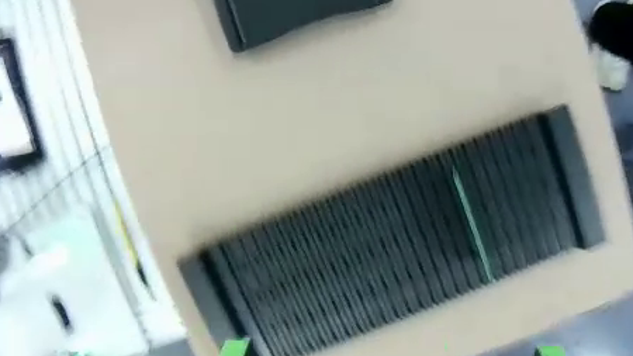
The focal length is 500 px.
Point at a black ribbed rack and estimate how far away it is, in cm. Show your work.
Position in the image: (395, 245)
Opposite edges: (206, 318), (585, 171)
Apparent size = √((585 - 206)² + (318 - 171)²) = 407 px
Actual size ≈ 47.7 cm
Depth = focal length · actual size / apparent size = 500 · 47.7 / 407 = 58.6 cm
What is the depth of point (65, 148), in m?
0.667
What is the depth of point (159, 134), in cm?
55.3
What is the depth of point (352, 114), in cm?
57.2
